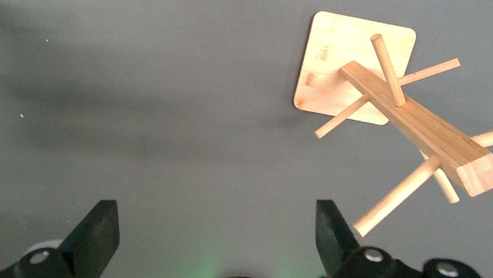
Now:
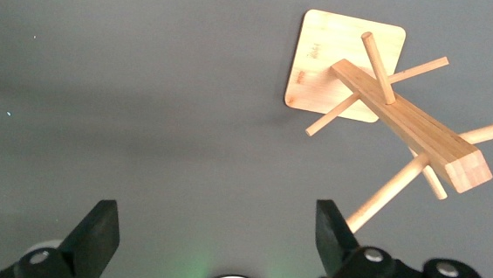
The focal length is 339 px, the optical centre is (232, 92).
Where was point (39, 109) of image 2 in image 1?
[51, 111]
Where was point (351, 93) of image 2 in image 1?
[360, 95]
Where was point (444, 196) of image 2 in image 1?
[456, 199]
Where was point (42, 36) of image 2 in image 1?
[54, 39]
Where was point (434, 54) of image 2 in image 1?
[446, 56]
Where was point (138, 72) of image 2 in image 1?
[147, 74]
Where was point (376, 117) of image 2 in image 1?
[386, 119]
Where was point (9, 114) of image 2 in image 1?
[21, 116]
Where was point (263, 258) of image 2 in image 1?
[272, 260]
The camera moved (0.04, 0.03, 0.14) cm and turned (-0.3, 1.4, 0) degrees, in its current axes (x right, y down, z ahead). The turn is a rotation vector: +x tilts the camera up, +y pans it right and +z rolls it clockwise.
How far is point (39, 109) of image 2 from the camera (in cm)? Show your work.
Match in image 1: (51, 111)
Lens distortion: small
Without the rotation = (51, 111) rotated by (0.3, -1.4, 0) degrees = (40, 109)
Parallax in x = 40 - 39 = 1 px, too small to triangulate
Depth by eye: about 58.8 cm
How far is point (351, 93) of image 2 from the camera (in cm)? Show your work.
Match in image 1: (360, 95)
Lens distortion: small
Without the rotation = (360, 95) rotated by (0.3, -1.4, 0) degrees = (351, 93)
Parallax in x = 351 - 351 = 0 px, too small to triangulate
Depth by eye: about 54.6 cm
